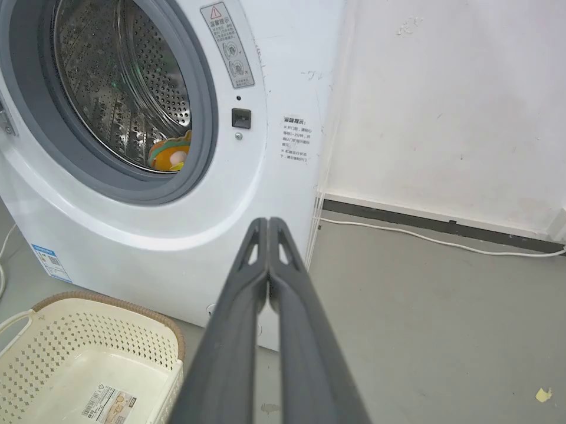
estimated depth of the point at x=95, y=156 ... 49.2 centimetres
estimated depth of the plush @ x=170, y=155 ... 57.7 centimetres
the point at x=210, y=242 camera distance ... 43.2 centimetres
